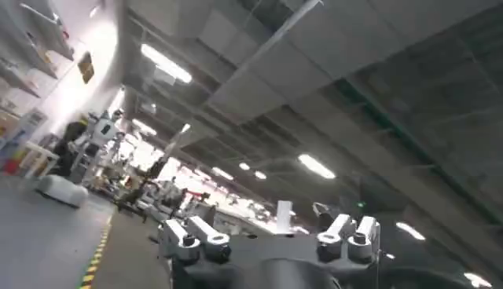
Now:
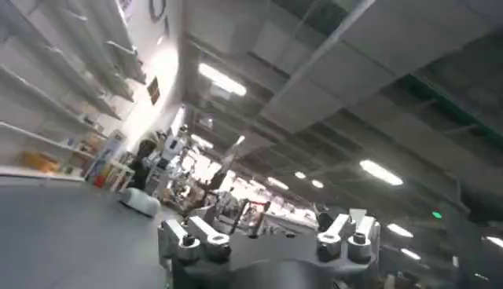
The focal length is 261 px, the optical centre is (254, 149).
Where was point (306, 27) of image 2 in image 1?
[255, 21]
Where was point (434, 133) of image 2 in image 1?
[362, 134]
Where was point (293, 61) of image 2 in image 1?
[240, 53]
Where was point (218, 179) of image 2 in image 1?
[158, 167]
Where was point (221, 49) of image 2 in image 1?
[166, 32]
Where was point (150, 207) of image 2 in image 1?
[75, 196]
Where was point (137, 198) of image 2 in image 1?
[59, 186]
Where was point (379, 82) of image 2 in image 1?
[317, 82]
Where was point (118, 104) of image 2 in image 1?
[36, 78]
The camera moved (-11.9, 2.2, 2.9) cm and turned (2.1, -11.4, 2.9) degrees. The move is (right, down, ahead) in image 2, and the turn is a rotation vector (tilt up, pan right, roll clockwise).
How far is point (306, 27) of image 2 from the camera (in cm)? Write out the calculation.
In image 1: (255, 21)
Lens distortion: small
With the camera's turn undone = (255, 21) rotated by (-2.1, 11.4, -2.9) degrees = (301, 29)
Parallax in x = 301 - 306 = -5 px, too small to triangulate
Depth by eye ≈ 452.0 cm
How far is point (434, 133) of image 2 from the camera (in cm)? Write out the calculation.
In image 1: (362, 134)
Lens distortion: small
With the camera's turn undone = (362, 134) rotated by (-2.1, 11.4, -2.9) degrees = (428, 135)
Parallax in x = 428 - 434 = -6 px, too small to triangulate
Depth by eye ≈ 492.9 cm
